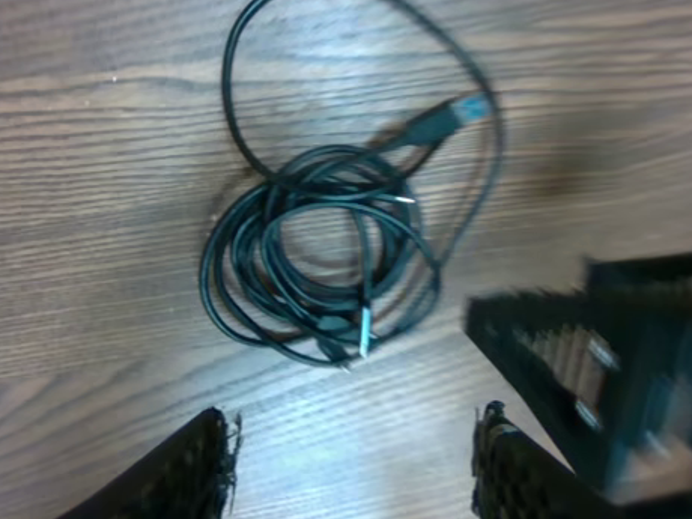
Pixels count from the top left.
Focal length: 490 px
how far between point <331, 283> and point <191, 133>
[A] 257 millimeters
[B] 54 millimeters
[C] 25 millimeters
[D] 118 millimeters
-> [D] 118 millimeters
camera to point <632, 127> distance pls
[A] 429 millimeters
[B] 303 millimeters
-> [B] 303 millimeters
Tell me the distance from the viewpoint to point <191, 133>.
[A] 68 millimeters
[B] 270 millimeters
[C] 540 millimeters
[D] 135 millimeters
-> [B] 270 millimeters
Say the depth of point <106, 57>.
[A] 551 millimeters
[B] 255 millimeters
[C] 118 millimeters
-> [B] 255 millimeters
